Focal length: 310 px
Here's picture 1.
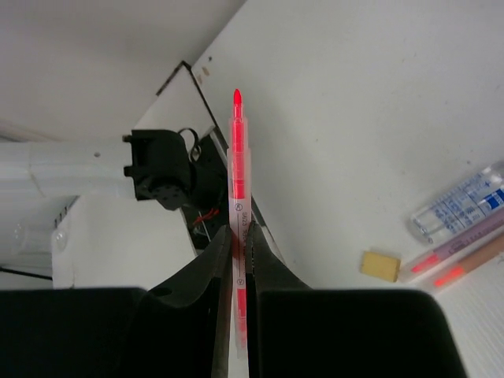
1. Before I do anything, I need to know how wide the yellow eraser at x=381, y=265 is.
approximately 23 millimeters
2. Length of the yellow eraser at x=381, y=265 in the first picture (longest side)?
approximately 36 millimeters
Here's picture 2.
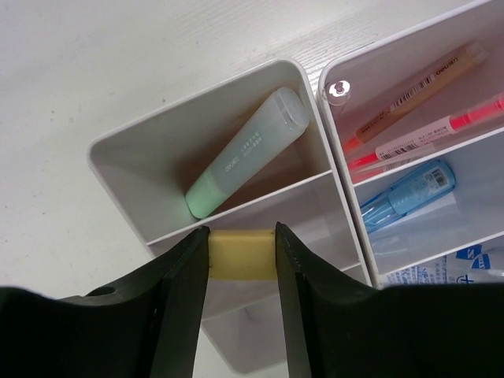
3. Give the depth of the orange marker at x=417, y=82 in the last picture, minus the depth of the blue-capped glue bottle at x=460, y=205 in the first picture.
-86 millimeters
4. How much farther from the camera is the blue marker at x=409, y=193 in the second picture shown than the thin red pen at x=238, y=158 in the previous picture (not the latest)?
89 millimeters
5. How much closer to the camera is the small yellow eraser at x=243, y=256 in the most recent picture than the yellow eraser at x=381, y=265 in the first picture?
160 millimeters
